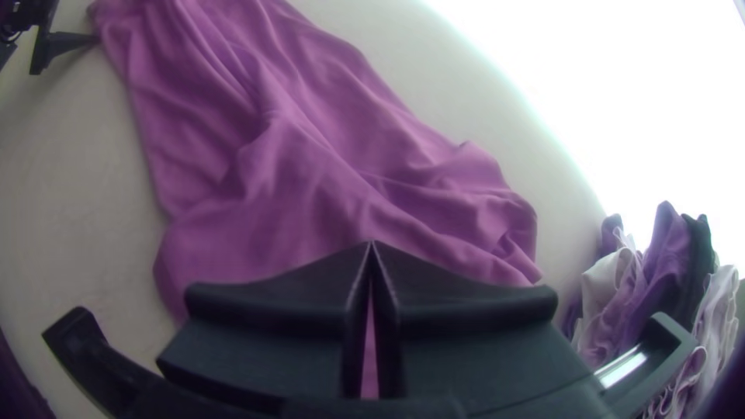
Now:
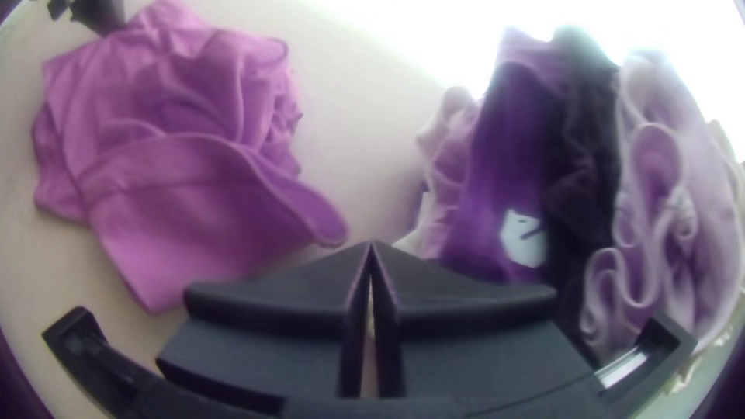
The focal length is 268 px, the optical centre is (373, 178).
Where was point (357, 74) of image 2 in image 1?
[544, 194]
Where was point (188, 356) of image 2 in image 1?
on the gripper
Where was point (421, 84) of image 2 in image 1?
[576, 199]
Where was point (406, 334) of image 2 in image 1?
on the gripper
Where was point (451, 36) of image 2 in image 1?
[587, 126]
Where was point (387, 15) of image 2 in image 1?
[547, 101]
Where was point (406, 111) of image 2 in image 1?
[569, 233]
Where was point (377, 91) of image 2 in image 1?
[555, 214]
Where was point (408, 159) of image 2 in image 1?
[567, 282]
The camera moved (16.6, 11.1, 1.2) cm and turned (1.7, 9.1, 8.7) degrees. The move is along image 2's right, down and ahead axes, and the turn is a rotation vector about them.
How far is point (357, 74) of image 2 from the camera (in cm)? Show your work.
Match in image 1: (544, 194)
Lens distortion: too large to triangulate
Depth by eye ≈ 26.7 cm
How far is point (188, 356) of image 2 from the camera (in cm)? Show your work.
Match in image 1: it moves with the camera, so can't triangulate
Depth by eye ≈ 2.7 cm
